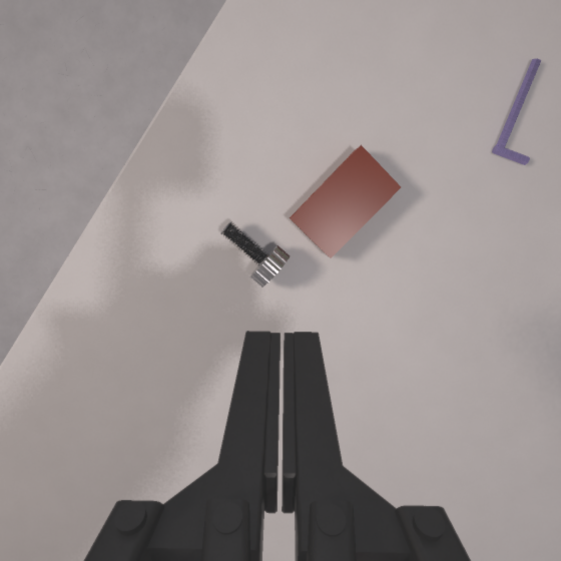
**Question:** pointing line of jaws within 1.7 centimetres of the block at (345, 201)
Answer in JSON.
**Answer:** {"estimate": false}

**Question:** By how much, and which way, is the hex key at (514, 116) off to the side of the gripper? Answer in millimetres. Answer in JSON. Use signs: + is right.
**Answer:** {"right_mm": 128}

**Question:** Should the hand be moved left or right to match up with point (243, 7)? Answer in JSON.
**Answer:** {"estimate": "left"}

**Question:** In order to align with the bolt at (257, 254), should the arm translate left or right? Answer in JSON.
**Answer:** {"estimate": "left"}

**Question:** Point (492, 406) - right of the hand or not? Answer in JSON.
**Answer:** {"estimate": true}

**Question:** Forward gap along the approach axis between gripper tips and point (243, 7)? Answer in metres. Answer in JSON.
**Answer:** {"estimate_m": 0.179}

